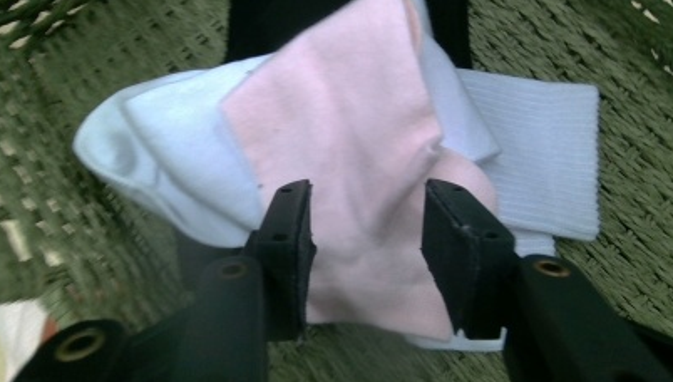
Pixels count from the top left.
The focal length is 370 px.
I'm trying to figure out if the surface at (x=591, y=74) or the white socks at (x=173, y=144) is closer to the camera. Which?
the white socks at (x=173, y=144)

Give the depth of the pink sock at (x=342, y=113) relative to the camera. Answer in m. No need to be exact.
0.14 metres

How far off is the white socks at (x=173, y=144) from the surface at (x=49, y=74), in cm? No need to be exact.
12 centimetres

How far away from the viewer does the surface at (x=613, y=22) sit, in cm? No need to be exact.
17 centimetres

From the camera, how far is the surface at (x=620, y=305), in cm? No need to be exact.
16 centimetres

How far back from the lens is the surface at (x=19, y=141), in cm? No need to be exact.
15 centimetres

